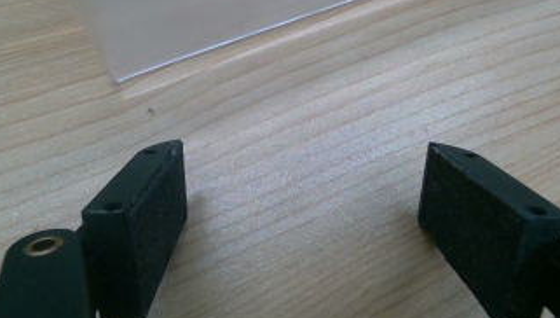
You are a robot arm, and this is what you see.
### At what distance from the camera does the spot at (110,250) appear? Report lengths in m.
About 0.072 meters

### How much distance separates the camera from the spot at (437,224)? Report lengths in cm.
About 11.7 centimeters

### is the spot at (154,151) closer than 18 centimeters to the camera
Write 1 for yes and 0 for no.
1

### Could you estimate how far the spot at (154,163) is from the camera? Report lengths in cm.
About 8.8 centimeters

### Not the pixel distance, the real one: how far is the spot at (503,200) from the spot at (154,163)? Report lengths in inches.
About 3.1 inches

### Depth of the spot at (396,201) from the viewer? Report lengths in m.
About 0.155 meters

